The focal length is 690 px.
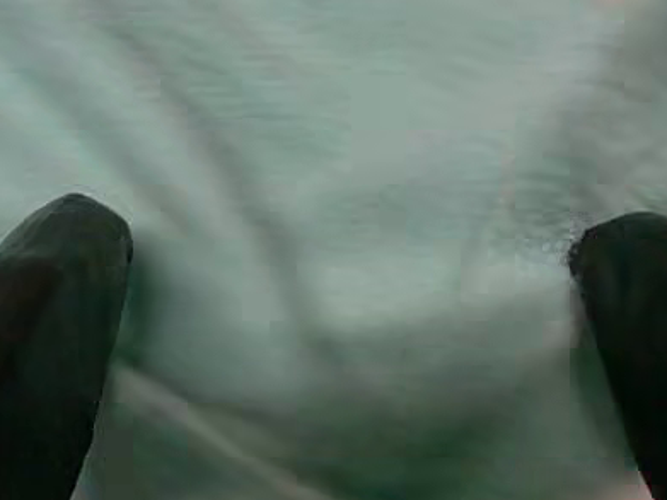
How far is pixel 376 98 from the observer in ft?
0.383

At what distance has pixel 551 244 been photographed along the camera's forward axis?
106 millimetres

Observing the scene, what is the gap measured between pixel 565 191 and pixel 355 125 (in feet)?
0.115

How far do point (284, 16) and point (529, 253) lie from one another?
0.059 m

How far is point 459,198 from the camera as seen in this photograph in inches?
4.32

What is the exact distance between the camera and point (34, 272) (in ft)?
0.232

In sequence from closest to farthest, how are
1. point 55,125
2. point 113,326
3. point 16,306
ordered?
point 16,306 → point 113,326 → point 55,125

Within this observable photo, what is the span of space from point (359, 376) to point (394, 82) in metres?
0.050

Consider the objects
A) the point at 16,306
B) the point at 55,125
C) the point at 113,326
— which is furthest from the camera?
the point at 55,125

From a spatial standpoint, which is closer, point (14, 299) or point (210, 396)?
point (14, 299)

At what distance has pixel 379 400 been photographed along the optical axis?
106 mm

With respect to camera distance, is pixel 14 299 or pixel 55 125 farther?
pixel 55 125

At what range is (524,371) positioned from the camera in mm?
105

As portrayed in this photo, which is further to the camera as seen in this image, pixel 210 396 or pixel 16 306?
pixel 210 396

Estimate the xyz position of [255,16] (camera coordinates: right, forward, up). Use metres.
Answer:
(-0.014, 0.121, 0.042)

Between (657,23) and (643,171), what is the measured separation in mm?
29

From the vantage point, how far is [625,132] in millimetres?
111

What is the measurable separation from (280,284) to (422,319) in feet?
0.073

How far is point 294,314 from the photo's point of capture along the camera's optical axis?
0.107m

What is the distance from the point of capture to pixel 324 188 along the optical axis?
0.112 m

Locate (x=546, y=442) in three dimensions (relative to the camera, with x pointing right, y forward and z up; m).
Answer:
(0.032, 0.109, -0.029)

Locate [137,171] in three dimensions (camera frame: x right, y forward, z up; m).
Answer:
(-0.032, 0.111, 0.013)
